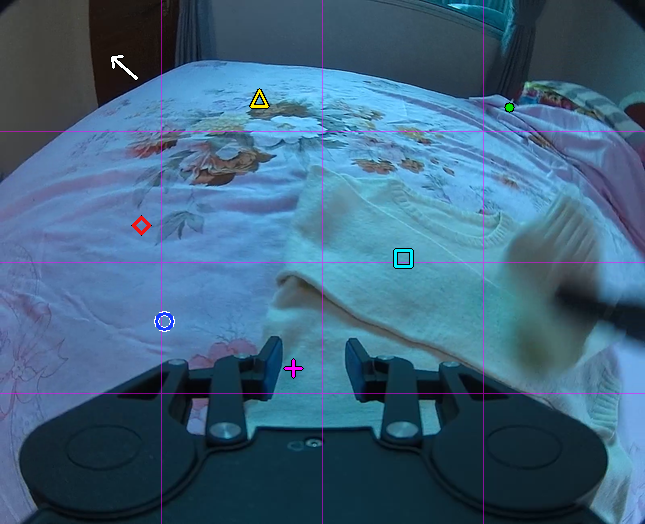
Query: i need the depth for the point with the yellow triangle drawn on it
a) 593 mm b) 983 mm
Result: a
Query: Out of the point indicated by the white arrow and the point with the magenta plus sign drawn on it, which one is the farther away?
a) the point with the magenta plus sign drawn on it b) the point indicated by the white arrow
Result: b
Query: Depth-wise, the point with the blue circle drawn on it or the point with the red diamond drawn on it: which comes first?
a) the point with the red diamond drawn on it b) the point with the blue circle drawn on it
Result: b
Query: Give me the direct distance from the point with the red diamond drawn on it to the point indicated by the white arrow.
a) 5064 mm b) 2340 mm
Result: b
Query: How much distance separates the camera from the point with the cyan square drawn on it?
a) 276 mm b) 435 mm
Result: a
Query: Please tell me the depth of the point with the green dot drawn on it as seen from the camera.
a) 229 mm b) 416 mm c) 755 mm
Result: c
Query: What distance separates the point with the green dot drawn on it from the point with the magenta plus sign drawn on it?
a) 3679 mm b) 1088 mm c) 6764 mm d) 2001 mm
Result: b
